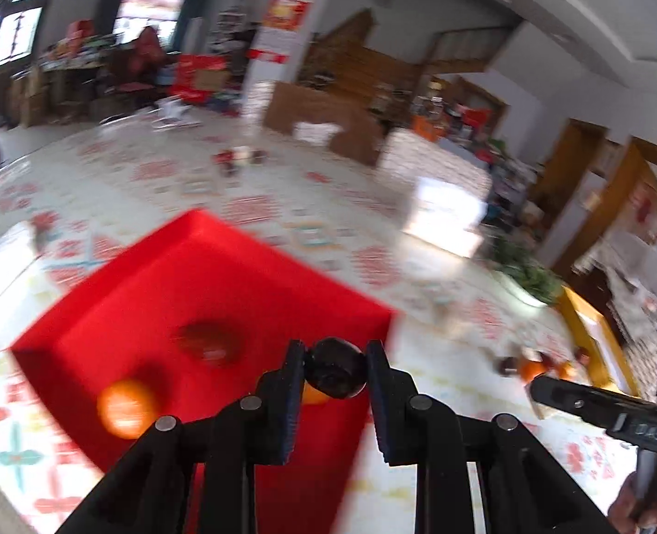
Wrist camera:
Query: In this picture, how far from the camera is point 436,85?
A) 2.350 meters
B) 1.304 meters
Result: A
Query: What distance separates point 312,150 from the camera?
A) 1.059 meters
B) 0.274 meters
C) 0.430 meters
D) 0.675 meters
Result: D
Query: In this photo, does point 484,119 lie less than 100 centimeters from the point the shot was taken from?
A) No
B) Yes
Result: A
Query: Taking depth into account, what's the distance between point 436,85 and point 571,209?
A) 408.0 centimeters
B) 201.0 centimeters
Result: B
